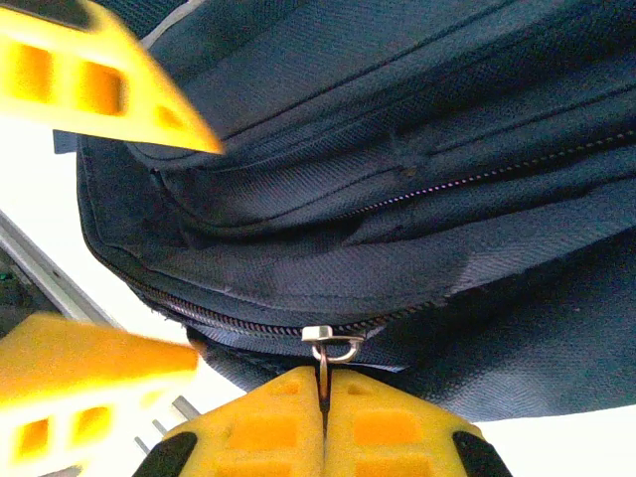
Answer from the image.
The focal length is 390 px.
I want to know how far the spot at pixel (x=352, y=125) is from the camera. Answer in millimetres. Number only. 90
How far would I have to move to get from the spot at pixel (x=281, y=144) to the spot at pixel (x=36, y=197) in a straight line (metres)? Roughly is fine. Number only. 0.37
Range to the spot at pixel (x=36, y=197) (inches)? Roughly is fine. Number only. 14
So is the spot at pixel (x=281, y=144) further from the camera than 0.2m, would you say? No
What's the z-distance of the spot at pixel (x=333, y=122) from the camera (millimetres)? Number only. 91
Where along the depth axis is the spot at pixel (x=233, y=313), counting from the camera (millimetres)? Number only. 93
